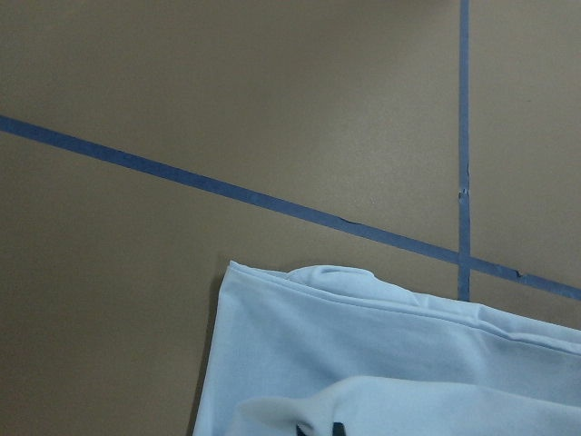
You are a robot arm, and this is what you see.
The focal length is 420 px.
> Please report the distance between the lens and the spot at (x=37, y=390).
[A] 11.0 cm [B] 21.6 cm
[B]
> depth from camera for the spot at (x=549, y=184)
[A] 18.7 cm [B] 37.8 cm [C] 9.2 cm
[B]
> How far does the camera sit from the spot at (x=391, y=288)?
[A] 28.6 cm [B] 14.3 cm
[A]
> Looking at this photo, would you say the spot at (x=206, y=36) is nearer to the camera than the spot at (x=25, y=45)?
[A] No [B] Yes
[A]
> Measure the spot at (x=25, y=45) to the spot at (x=549, y=184), straight line.
[A] 43.0 cm [B] 28.6 cm
[A]
> How far does the spot at (x=297, y=253) lie from the point of view of this shot?
[A] 11.5 cm [B] 28.4 cm [C] 44.5 cm [D] 18.1 cm
[B]
> Quick one: depth of the spot at (x=317, y=207)?
[A] 65.3 cm [B] 13.9 cm [C] 6.4 cm [D] 30.1 cm
[D]
